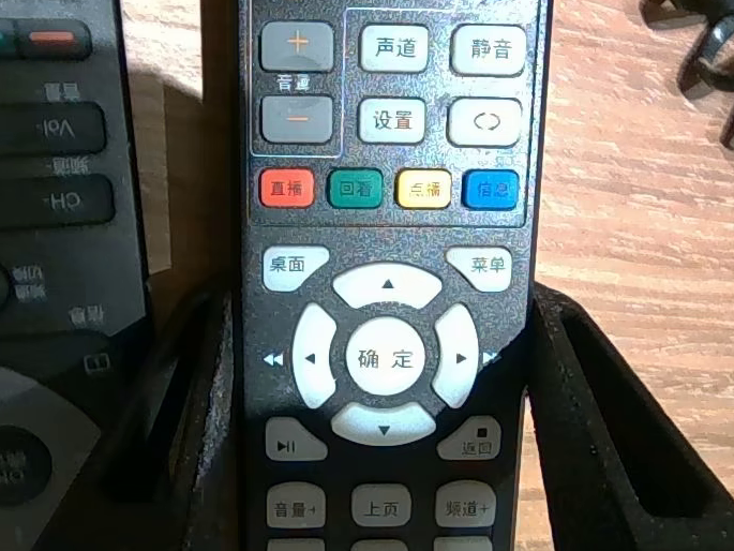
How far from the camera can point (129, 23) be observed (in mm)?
123

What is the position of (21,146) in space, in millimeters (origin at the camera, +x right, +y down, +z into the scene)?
(-55, -21, 110)

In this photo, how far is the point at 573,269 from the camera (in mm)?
157

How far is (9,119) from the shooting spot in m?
0.109

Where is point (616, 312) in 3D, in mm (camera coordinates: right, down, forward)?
(57, 9, 162)

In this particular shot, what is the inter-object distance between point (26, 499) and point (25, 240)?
0.045m

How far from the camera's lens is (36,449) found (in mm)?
114

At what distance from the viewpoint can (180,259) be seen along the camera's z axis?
13.1 centimetres

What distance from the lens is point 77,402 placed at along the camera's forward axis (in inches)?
4.57

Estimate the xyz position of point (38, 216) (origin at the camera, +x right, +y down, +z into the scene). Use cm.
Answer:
(-5.4, -1.0, 11.1)

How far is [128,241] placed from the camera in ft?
0.383

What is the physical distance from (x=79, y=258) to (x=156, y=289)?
19 mm

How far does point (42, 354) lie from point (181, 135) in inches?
1.82

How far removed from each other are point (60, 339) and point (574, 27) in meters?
0.117

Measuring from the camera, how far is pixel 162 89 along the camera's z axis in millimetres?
126

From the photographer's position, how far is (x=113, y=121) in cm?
11.4

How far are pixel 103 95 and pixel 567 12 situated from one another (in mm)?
93

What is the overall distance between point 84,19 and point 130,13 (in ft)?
0.044
